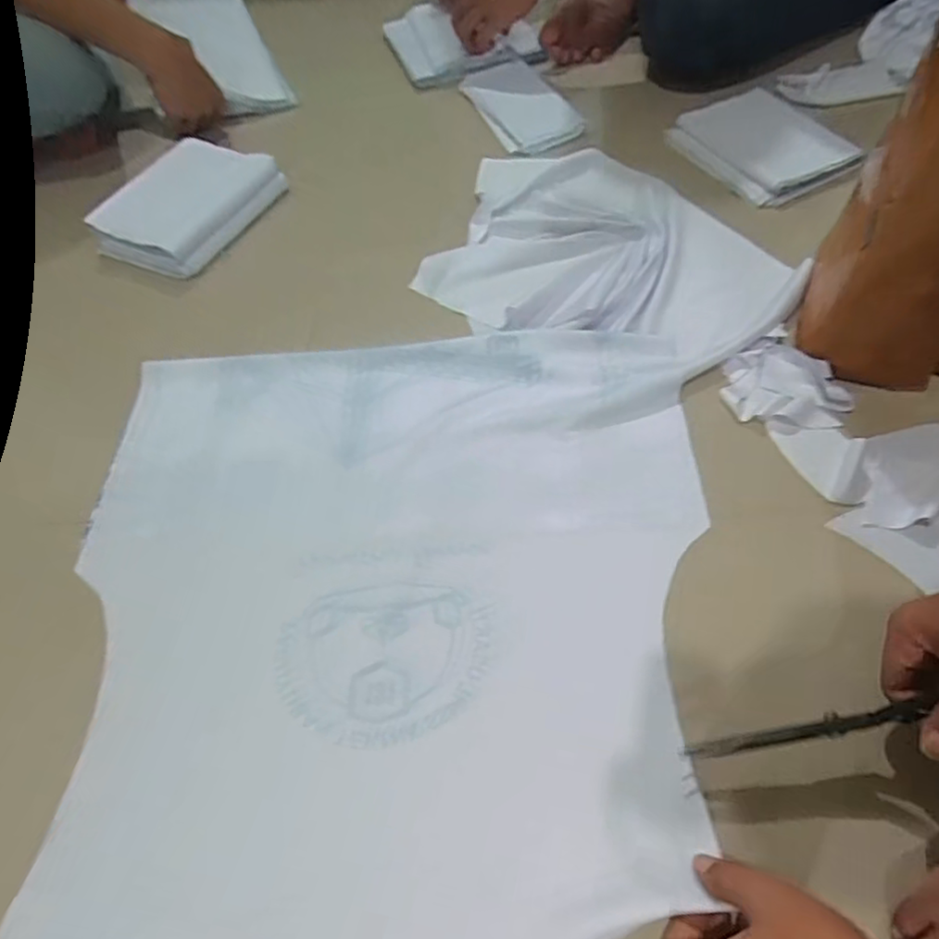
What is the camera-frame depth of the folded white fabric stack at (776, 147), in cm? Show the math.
Edges: (666, 132), (863, 156)
Real span across the line of sight ~ 26.2 cm
Apparent span = sqrt((863 - 666)**2 + (156 - 132)**2) = 198 px
Focal length ~ 630 px
Distance from the camera = focal length * real span / apparent span = 630 * 26.2 / 198 = 83.4 cm
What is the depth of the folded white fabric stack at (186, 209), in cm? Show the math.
Edges: (124, 262), (260, 153)
Real span across the line of sight ~ 21.9 cm
Apparent span = sqrt((260 - 124)**2 + (262 - 153)**2) = 174 px
Distance from the camera = focal length * real span / apparent span = 630 * 21.9 / 174 = 79.3 cm
